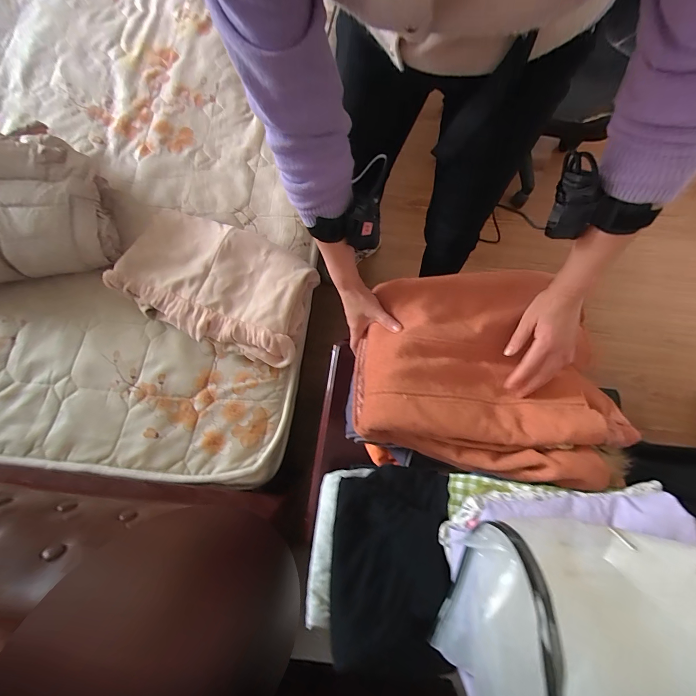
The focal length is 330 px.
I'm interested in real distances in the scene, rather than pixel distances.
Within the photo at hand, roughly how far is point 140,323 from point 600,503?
90.1cm

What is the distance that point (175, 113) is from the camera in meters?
0.927

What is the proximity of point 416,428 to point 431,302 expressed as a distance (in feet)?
0.657

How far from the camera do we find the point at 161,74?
960 mm

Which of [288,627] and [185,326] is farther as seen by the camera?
[288,627]

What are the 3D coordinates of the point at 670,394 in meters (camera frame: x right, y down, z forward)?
(1.290, 0.188, 1.340)

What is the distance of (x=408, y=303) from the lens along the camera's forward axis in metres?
0.544

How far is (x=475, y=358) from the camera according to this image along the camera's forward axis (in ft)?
1.684

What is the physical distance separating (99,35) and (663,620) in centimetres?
168.9

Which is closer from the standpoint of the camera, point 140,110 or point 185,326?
point 185,326

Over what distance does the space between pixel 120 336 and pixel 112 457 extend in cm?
27.1

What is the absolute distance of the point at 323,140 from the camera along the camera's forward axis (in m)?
0.381

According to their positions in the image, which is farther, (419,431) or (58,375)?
(58,375)

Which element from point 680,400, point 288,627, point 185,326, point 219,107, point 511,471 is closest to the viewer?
point 511,471

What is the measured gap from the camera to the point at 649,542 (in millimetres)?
328

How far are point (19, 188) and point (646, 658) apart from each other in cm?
116.2

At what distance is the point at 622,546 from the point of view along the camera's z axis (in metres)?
0.328

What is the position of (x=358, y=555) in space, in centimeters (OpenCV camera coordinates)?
(1.3, 26.6, 43.1)

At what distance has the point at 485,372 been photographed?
1.685 feet

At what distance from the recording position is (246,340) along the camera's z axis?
2.293 ft

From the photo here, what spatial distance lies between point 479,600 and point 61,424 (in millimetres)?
833

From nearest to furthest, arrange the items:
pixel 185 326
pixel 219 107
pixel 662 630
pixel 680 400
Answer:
pixel 662 630
pixel 185 326
pixel 219 107
pixel 680 400

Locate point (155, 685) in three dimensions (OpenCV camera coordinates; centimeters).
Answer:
(-37.7, 65.9, 65.4)
